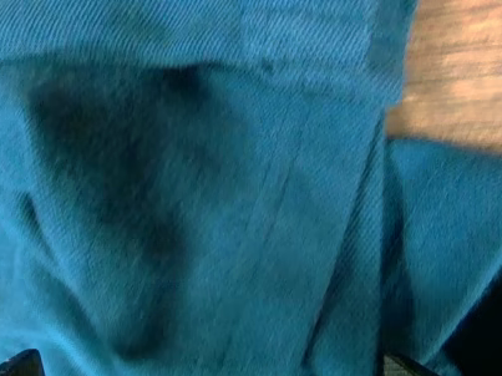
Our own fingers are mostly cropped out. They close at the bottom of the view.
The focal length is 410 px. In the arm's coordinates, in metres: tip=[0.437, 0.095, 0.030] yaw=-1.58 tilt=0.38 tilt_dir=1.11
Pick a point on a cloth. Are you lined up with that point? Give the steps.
Cloth: pixel (127, 197)
Spot straight below the gripper: (261, 300)
Offset right in the picture ~ -0.034 m
Offset up in the picture ~ 0.035 m
Picture right, in the arm's axes = (cos(yaw), sin(yaw)) = (cos(-1.58), sin(-1.58)) = (-0.009, -1.000)
Picture up, in the arm's axes = (-sin(yaw), cos(yaw)) = (1.000, -0.009)
Move = offset right * picture right + offset up * picture up = -0.034 * (-0.009, -1.000) + 0.035 * (1.000, -0.009) = (0.035, 0.034) m
Goal = tip + move = (0.437, 0.095) + (0.035, 0.034) = (0.472, 0.129) m
Distance to move = sqrt(0.035**2 + 0.034**2) = 0.049 m
Lined up (within 0.02 m)? 0.049 >= 0.02, so no
